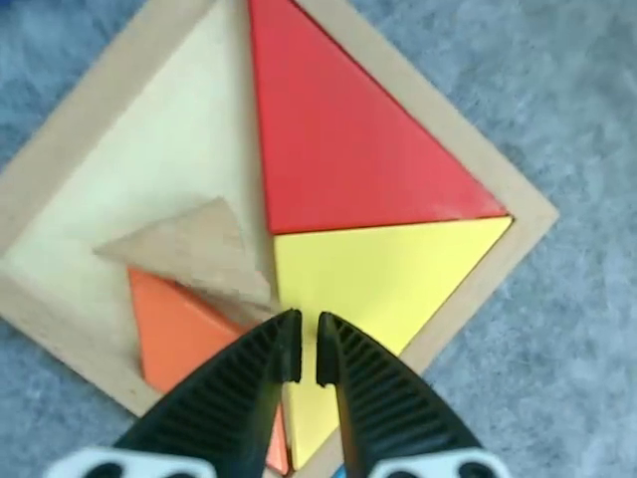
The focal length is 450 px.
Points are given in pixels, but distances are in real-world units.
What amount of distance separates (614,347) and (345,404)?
0.345 ft

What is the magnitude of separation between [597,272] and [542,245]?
0.068 ft

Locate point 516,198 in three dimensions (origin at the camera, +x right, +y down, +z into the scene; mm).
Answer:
(53, -12, 128)

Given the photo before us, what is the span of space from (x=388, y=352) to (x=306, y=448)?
4.5 centimetres

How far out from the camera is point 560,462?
14.8 cm

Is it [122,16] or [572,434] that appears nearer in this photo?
[122,16]

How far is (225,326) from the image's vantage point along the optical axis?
0.122 metres

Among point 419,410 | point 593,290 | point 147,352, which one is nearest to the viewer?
point 419,410

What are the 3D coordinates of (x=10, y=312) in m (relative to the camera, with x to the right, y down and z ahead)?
(-0.088, 0.020, 0.123)

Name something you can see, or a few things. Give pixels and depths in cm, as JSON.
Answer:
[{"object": "red triangle", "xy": [337, 139], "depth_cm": 12.0}, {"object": "wooden tray", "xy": [472, 287], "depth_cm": 12.9}, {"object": "bare wood triangle", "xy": [194, 250], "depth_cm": 11.8}, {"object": "yellow triangle", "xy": [388, 274], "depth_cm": 12.5}]

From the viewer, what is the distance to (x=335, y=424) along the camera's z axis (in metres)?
0.128

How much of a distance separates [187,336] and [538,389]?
11.0 centimetres

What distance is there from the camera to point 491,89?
134 millimetres

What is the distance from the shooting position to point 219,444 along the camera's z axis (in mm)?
78

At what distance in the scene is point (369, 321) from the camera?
126 millimetres

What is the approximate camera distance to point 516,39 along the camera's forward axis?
133 millimetres

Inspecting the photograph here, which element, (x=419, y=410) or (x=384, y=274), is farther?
(x=384, y=274)

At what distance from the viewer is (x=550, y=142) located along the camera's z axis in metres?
0.137
